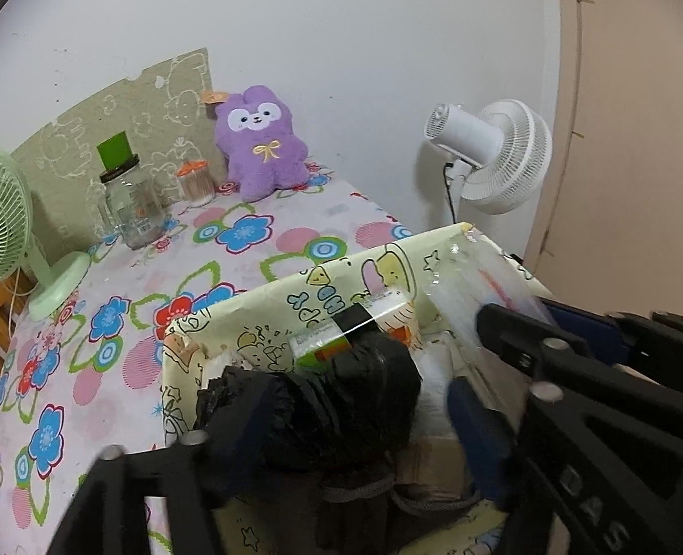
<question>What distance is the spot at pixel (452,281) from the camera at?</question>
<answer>about 5 in</answer>
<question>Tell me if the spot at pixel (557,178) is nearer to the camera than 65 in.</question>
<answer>yes</answer>
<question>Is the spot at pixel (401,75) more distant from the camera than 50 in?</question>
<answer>no</answer>
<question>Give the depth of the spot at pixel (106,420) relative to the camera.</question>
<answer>about 8 in</answer>
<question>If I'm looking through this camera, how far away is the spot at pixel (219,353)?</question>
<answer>about 6 in</answer>
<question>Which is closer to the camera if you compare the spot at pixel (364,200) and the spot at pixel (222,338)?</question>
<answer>the spot at pixel (222,338)</answer>
